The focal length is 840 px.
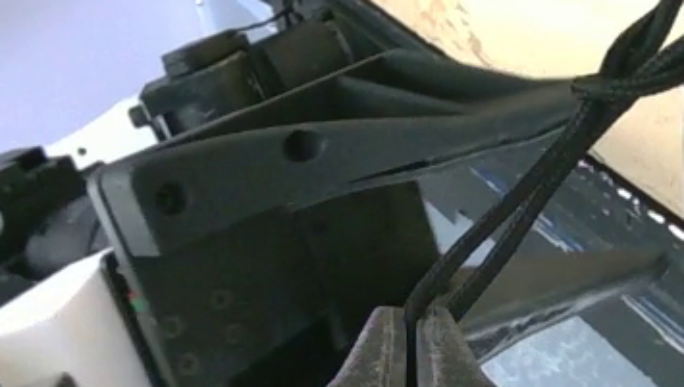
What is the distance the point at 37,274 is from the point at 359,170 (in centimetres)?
14.2

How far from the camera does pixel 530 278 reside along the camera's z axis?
0.221 meters

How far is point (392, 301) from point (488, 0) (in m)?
0.233

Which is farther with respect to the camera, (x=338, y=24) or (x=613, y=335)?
(x=338, y=24)

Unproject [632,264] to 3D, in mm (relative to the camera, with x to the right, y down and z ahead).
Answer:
(76, 18, 211)

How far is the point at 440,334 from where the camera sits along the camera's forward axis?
0.400 ft

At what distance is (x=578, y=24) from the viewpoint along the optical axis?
14.82 inches

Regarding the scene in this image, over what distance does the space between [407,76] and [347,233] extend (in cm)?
4.8

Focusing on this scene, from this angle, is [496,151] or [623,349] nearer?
[496,151]

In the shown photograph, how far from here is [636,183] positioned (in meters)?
0.392

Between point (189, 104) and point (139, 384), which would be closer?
point (139, 384)

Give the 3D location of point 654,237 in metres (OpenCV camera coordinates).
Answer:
(0.152, 0.021, 0.394)

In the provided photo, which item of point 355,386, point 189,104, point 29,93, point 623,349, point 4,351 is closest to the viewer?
point 355,386

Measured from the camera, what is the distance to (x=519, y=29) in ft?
1.373

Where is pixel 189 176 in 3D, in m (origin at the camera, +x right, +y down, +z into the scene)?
(-0.034, -0.004, 0.193)

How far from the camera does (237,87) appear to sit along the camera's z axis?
51.7 cm

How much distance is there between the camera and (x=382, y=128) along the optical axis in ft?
0.657

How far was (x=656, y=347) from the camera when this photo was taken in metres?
0.429

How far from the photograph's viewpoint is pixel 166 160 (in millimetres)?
191

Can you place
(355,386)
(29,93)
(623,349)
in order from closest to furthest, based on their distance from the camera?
1. (355,386)
2. (623,349)
3. (29,93)

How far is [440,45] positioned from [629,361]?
21.3 cm

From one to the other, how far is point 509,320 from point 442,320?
0.083 m

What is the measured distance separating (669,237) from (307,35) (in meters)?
0.274
